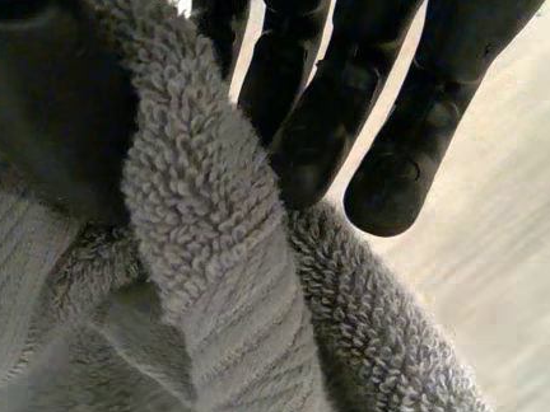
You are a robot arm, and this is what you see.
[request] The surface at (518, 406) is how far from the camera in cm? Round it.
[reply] About 52cm.
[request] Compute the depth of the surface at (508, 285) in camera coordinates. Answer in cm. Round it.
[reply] About 56cm.
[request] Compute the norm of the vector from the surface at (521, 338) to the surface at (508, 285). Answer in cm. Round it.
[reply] About 6cm.
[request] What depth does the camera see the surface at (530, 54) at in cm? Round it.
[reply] About 61cm.
